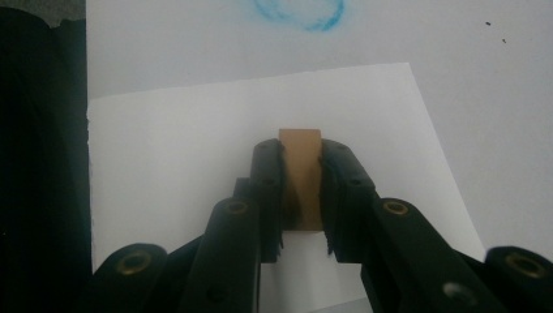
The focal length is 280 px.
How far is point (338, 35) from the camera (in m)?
0.145
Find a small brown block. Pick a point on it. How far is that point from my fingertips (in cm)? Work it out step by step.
Where the fingertips would meet: pixel (298, 172), depth ≈ 11.2 cm
Small brown block: pixel (300, 140), depth ≈ 10.0 cm
Ahead = object depth - fingertip depth = 10.0 - 11.2 = -1.2 cm
Right of the fingertips ≈ 0.0 cm
Down from the fingertips ≈ -1.2 cm
Straight-line distance = √(ahead² + right² + down²) = √((-1.2)² + 0.0² + (-1.2)²) = 1.7 cm
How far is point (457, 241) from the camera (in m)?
0.118
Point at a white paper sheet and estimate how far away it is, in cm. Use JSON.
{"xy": [175, 136], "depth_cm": 12.0}
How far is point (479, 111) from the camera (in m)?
0.139
